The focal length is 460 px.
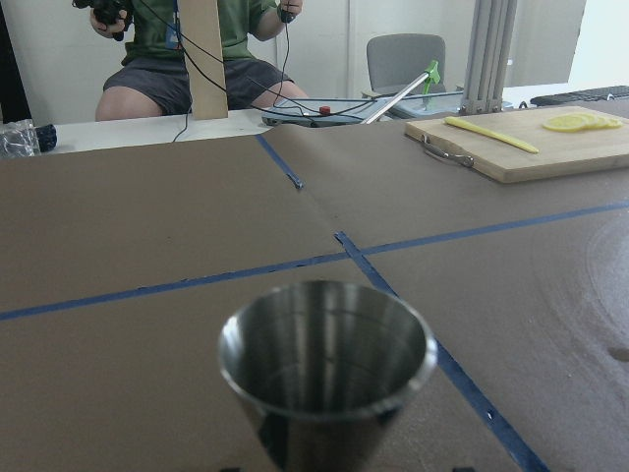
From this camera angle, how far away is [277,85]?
4.909 feet

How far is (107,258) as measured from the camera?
375 mm

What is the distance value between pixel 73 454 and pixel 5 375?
0.082 metres

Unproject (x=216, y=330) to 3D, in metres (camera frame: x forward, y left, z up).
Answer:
(0.290, 0.062, -0.058)

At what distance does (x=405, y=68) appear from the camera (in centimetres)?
237.6

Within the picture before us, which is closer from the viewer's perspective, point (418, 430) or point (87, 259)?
point (418, 430)

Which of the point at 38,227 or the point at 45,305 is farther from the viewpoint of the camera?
the point at 38,227

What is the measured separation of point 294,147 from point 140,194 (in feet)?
0.765

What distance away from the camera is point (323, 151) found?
0.619m

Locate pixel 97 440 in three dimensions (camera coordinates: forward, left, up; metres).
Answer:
(0.218, 0.104, -0.096)

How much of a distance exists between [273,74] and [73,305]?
1.340m

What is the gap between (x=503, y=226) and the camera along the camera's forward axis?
41.1 cm

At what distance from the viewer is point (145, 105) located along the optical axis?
1.347 metres

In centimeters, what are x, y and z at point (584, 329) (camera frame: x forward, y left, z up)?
(28.2, -16.7, -5.7)

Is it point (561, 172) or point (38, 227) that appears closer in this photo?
point (38, 227)

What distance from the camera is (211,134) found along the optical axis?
1116mm

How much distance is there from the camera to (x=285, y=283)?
0.336 metres

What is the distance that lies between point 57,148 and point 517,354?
1.069 metres

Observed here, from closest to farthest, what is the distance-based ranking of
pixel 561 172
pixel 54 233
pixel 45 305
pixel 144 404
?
pixel 144 404
pixel 45 305
pixel 54 233
pixel 561 172

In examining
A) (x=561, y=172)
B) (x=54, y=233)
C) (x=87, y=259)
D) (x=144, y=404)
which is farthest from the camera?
(x=561, y=172)

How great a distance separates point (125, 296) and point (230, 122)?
3.186 feet

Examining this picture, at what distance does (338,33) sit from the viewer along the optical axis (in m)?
2.580

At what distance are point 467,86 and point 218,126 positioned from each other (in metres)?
0.655
